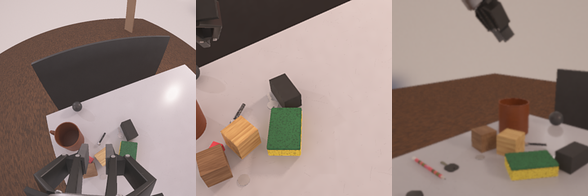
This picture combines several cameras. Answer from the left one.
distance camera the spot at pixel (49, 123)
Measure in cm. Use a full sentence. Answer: The spot at pixel (49, 123) is at a depth of 43.2 cm.
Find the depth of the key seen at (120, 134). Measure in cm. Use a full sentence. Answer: Along the camera's viewing axis, the key seen at (120, 134) is 39.5 cm out.
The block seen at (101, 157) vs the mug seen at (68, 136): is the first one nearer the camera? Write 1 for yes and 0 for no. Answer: 1
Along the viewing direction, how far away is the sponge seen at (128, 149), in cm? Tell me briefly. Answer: The sponge seen at (128, 149) sits 33.7 cm from the camera.
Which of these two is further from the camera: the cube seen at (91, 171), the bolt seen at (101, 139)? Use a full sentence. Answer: Comparing the cube seen at (91, 171) with the bolt seen at (101, 139), the object at greater depth is the bolt.
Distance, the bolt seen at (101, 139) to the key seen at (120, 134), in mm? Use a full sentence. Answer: The bolt seen at (101, 139) and the key seen at (120, 134) are 77 mm apart.
